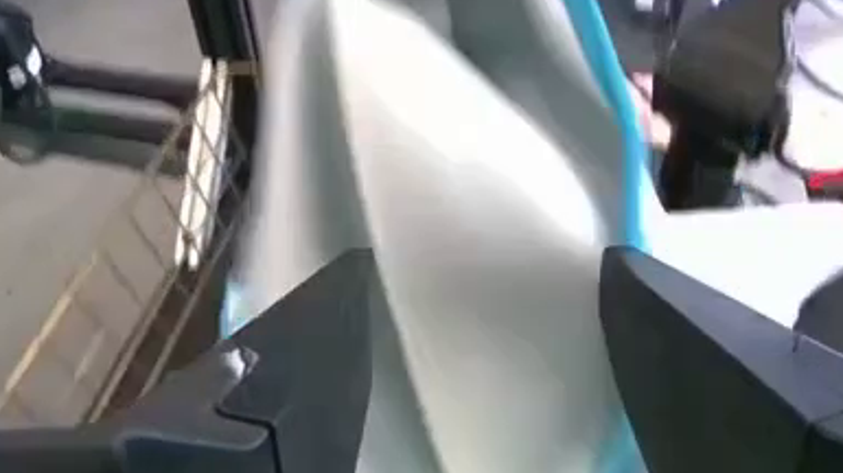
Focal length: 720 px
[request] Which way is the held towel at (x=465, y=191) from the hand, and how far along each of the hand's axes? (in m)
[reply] left 0.006, up 0.010, forward 0.012
